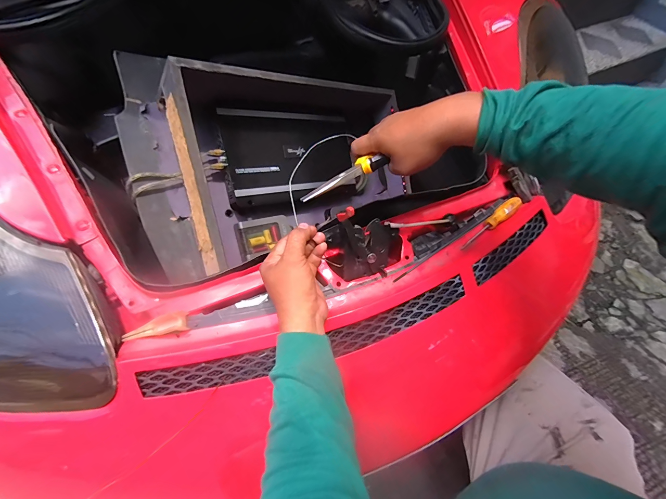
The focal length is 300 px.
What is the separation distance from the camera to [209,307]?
17.34 inches

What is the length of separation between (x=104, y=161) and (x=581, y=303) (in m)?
1.469

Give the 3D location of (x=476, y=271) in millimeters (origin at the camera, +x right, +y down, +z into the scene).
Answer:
(231, 35, 480)

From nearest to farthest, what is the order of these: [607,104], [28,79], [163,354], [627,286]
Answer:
[607,104]
[163,354]
[28,79]
[627,286]

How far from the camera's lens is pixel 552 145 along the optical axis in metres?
0.288

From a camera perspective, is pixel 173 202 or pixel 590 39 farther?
pixel 590 39

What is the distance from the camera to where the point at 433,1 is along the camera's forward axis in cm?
73.1

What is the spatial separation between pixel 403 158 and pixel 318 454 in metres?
0.340

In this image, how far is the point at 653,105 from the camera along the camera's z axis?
250 mm

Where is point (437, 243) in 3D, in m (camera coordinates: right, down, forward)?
(0.182, -0.011, 0.515)

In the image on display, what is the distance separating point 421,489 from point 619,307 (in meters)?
0.924

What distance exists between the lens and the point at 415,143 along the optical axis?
0.357 metres

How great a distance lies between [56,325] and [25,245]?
0.379 ft

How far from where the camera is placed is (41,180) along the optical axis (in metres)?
0.440

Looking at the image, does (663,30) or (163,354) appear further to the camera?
(663,30)

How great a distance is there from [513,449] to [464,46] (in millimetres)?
841

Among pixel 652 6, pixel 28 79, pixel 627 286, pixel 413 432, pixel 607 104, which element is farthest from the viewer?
pixel 652 6

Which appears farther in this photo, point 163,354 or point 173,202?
point 173,202

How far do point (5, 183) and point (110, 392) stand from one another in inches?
12.71

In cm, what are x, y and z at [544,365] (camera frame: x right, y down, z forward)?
(44.3, 24.4, 62.3)

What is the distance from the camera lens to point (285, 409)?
0.309 metres

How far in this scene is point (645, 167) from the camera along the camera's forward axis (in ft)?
0.828

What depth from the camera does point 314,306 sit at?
36.8 centimetres
